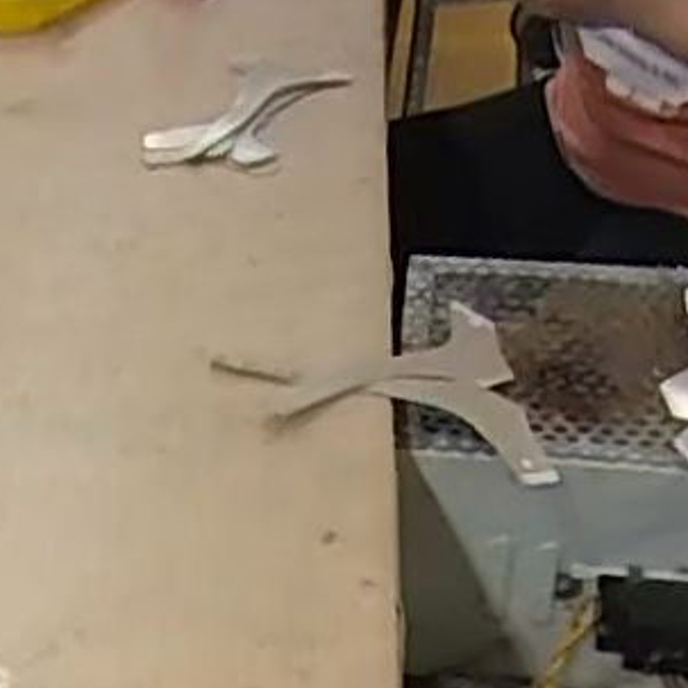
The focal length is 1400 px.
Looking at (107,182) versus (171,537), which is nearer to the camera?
(171,537)

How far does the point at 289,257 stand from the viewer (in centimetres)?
84.9

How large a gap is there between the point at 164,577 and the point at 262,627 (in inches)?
2.29

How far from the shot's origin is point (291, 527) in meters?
0.62

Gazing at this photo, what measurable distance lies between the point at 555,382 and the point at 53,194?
0.37m

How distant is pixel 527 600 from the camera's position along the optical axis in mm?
757

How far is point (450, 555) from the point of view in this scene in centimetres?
75.0

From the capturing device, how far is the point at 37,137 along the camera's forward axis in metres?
1.07

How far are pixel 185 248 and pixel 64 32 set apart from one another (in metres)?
0.42

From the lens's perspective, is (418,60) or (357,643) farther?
(418,60)

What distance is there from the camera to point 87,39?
1.17 meters

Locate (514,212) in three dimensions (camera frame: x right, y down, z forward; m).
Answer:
(0.158, -0.122, 1.308)

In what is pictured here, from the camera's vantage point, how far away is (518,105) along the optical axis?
53.78 inches

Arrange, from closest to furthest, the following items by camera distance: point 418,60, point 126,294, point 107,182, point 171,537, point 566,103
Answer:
point 171,537, point 126,294, point 107,182, point 566,103, point 418,60

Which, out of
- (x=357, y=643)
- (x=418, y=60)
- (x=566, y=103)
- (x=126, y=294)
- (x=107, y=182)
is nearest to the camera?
(x=357, y=643)

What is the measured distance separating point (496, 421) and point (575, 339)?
105 mm

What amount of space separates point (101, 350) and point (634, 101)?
57.0 centimetres

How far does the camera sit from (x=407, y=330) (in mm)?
798

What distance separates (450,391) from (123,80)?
546 millimetres

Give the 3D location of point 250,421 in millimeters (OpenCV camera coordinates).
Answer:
(-46, 38, 689)

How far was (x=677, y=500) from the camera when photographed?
0.71 meters

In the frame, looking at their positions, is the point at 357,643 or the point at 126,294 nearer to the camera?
the point at 357,643

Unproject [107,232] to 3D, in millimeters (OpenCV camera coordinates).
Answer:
(-147, -69, 860)
